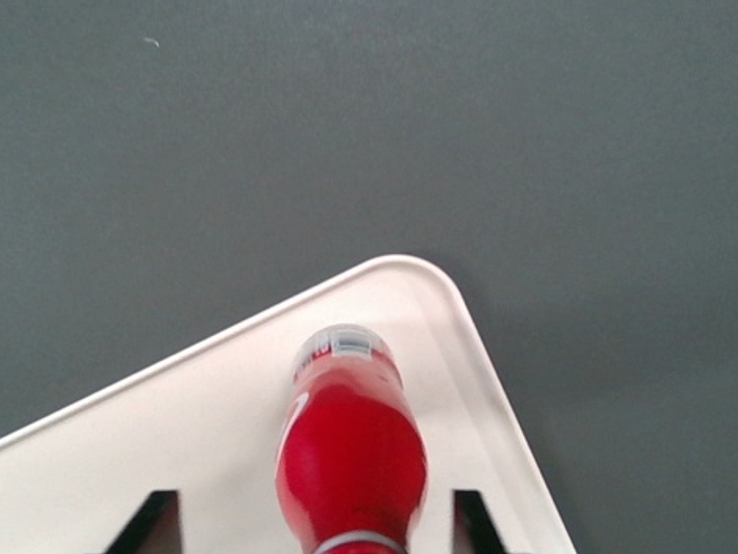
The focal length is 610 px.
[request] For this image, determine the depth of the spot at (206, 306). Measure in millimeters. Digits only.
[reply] 299
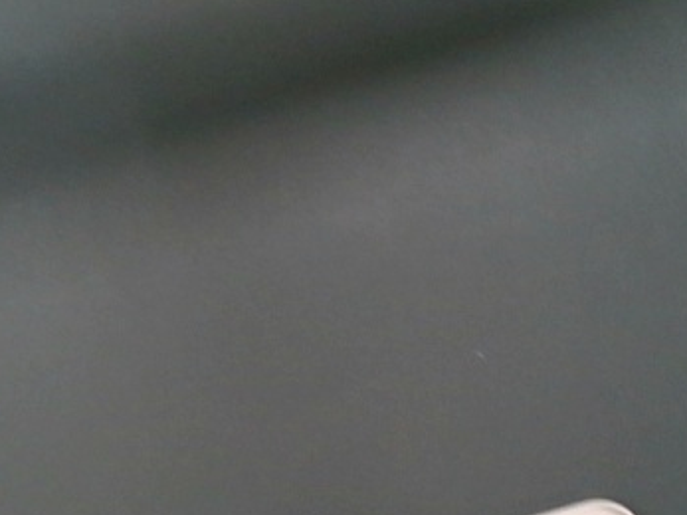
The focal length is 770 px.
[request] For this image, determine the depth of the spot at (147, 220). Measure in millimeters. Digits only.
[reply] 630
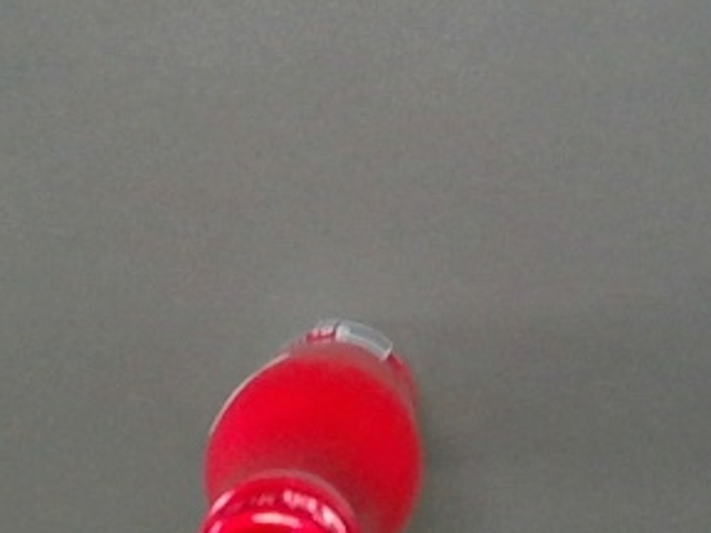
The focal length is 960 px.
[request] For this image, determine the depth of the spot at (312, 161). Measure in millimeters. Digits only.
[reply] 329
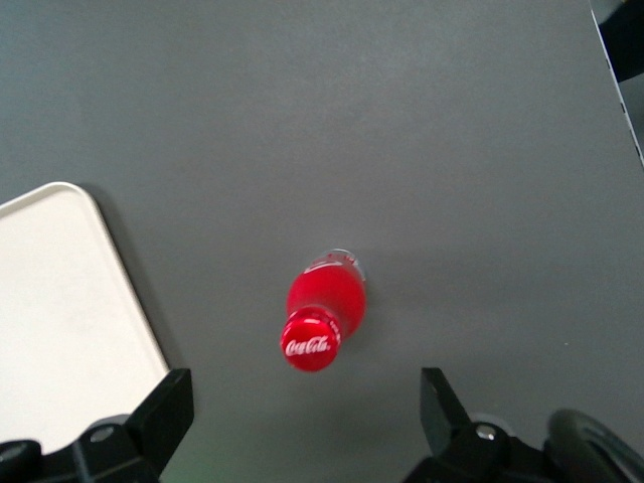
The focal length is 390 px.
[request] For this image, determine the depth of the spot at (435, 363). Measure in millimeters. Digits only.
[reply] 356
